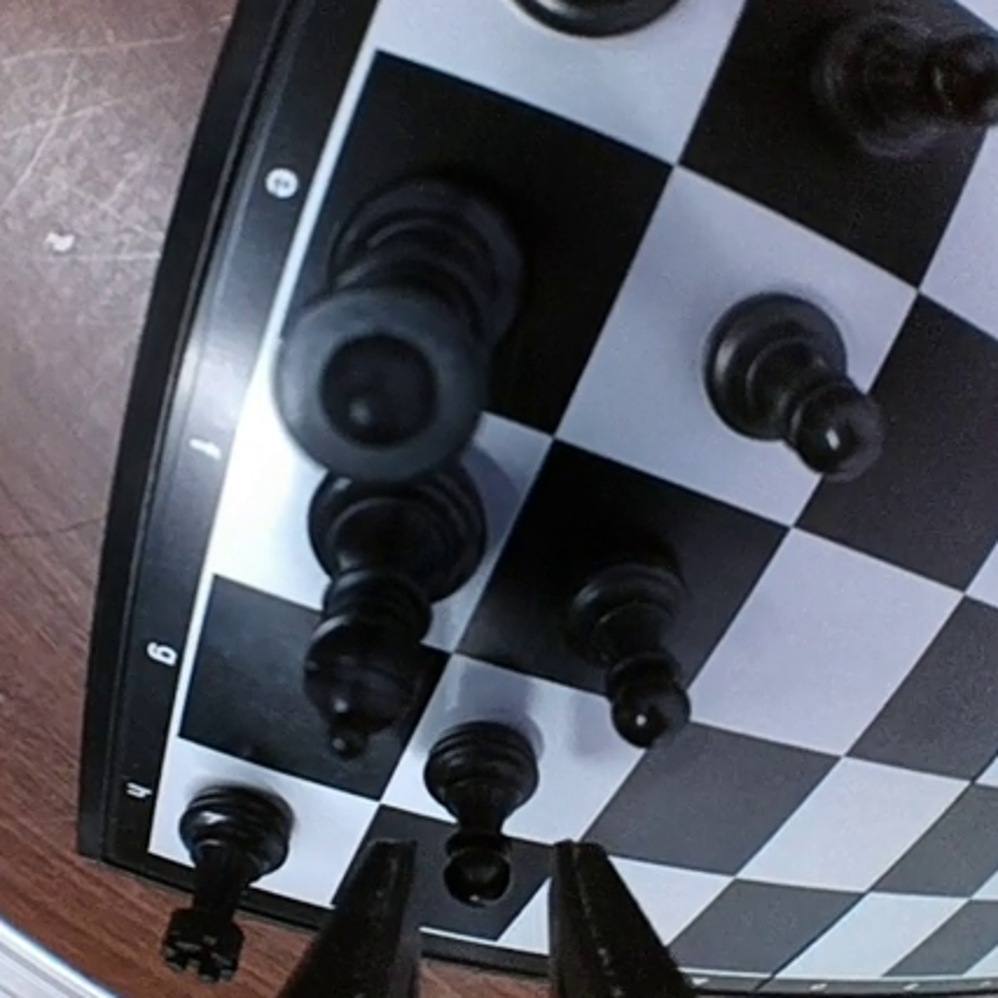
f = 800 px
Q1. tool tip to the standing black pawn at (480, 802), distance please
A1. 1.1 cm

